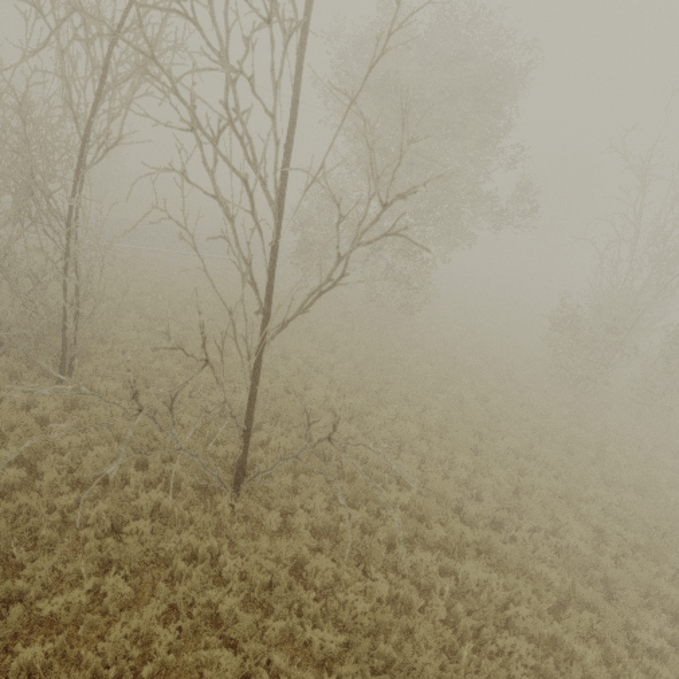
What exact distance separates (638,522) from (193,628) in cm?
1052

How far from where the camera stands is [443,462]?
11.9 metres

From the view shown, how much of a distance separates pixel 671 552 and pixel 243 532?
1034 cm

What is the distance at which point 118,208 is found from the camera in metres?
30.2

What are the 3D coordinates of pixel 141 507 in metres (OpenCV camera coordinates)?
(-3.87, 3.27, 8.43)

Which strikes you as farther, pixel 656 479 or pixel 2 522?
pixel 656 479

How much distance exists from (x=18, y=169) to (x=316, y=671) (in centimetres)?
1069

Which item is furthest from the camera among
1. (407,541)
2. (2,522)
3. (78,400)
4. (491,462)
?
(491,462)

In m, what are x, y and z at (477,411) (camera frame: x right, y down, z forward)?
(4.61, 2.38, 14.65)

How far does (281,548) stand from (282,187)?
6.38m

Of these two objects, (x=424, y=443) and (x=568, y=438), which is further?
(x=568, y=438)

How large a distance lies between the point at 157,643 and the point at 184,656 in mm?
449

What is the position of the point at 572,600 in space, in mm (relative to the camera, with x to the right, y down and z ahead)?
(4676, 5227, 8962)

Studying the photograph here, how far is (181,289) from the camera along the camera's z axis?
61.6 ft

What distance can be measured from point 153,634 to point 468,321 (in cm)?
2236

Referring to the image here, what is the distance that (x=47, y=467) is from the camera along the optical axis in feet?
27.5

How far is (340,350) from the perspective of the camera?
54.7ft

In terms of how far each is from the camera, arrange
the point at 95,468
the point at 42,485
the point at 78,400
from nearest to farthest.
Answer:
the point at 42,485 → the point at 95,468 → the point at 78,400

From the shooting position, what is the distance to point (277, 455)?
10.2 metres

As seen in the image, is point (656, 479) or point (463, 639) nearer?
point (463, 639)

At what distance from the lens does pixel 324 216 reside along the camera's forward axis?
69.5 ft
